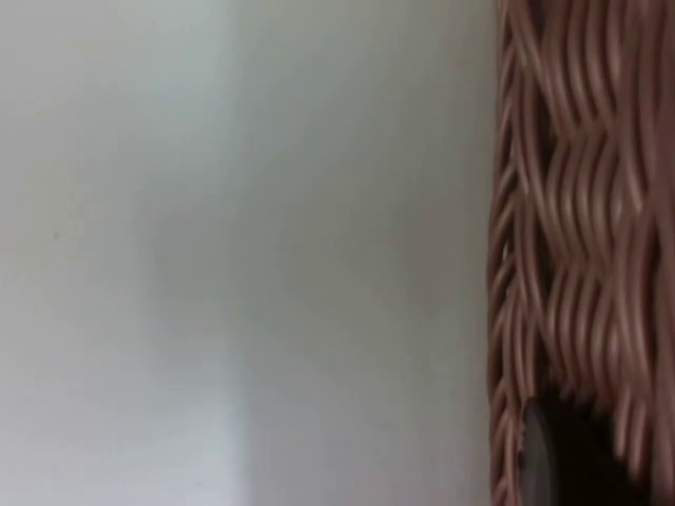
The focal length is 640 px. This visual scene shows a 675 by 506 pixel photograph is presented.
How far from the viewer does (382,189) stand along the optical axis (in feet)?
0.528

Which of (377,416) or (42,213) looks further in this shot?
(377,416)

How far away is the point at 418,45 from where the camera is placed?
15.9 cm

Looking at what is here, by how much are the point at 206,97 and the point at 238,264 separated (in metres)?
0.037

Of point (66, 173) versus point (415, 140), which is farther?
point (415, 140)

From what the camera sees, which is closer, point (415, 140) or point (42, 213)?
point (42, 213)

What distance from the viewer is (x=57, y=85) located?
0.126 meters

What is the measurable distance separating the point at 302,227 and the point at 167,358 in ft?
0.141

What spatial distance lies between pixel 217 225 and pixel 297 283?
0.024 m

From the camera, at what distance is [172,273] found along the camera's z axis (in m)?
0.142

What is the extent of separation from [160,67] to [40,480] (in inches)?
3.52

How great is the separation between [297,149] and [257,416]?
0.211 feet

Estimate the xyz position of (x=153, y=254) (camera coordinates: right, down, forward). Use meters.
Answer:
(-0.040, -0.002, 0.139)

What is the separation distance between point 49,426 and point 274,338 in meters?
0.051

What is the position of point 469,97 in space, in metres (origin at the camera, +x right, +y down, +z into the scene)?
(0.033, -0.043, 0.168)

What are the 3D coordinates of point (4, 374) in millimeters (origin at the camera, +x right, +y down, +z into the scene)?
(-67, 22, 130)

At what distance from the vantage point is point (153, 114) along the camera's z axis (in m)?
0.135

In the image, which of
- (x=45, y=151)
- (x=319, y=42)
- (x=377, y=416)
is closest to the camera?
(x=45, y=151)

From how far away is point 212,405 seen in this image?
15.0cm

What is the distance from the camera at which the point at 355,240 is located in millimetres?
160

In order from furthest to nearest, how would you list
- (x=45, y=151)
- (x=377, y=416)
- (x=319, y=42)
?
(x=377, y=416), (x=319, y=42), (x=45, y=151)

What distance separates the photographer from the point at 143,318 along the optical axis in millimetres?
140

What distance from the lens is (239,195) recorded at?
0.146 meters
